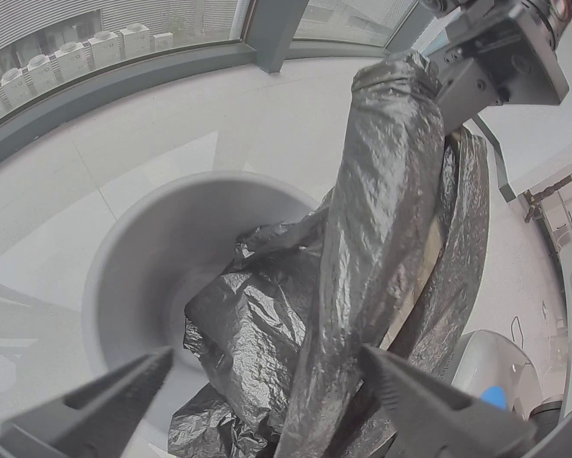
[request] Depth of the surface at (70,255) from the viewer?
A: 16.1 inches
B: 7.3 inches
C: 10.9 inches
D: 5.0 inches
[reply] C
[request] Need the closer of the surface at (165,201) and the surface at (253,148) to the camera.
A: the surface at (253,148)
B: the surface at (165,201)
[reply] B
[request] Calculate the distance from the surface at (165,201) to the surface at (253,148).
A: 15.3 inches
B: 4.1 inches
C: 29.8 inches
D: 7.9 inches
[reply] A
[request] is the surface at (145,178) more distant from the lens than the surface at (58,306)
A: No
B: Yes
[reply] B
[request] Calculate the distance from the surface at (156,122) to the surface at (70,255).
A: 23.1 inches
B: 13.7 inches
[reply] B
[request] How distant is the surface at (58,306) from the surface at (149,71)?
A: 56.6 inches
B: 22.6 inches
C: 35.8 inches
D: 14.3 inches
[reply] B
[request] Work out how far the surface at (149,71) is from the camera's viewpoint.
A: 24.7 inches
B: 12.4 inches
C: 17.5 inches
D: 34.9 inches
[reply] C
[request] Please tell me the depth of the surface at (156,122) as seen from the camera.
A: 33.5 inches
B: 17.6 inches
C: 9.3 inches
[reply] B
